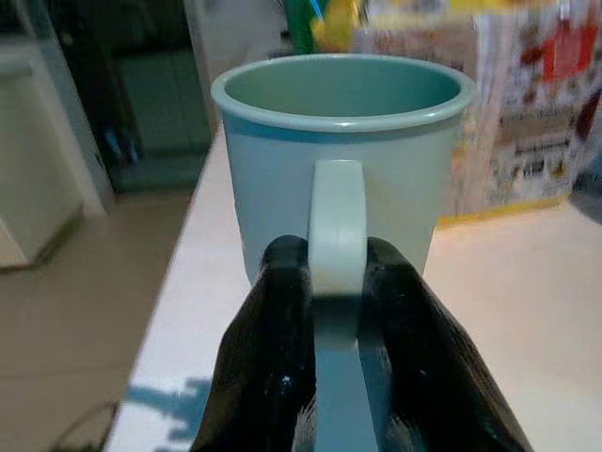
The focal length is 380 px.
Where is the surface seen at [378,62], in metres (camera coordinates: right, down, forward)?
(0.034, -0.070, 0.168)

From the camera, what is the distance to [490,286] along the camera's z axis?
0.595 feet

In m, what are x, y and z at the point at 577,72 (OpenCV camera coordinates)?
(0.137, -0.075, 0.188)

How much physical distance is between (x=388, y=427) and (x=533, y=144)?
7.62 inches

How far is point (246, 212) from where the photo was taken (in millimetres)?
136

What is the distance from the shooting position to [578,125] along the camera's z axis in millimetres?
206

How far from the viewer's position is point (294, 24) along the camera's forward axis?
10.35 inches

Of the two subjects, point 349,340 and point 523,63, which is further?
point 523,63

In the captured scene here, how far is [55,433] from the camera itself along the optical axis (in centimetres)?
88.1

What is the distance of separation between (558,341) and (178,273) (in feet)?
0.596

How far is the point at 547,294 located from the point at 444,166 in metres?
0.103

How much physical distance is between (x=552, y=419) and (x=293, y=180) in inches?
4.55

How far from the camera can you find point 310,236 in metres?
0.079

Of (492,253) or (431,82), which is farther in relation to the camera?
(492,253)

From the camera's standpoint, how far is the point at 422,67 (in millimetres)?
155

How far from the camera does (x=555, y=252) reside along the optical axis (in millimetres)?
198

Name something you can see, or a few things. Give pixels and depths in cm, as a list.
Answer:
- pale green mug (343,160): 9.9 cm

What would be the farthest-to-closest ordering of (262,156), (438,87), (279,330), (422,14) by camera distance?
(422,14) → (438,87) → (262,156) → (279,330)
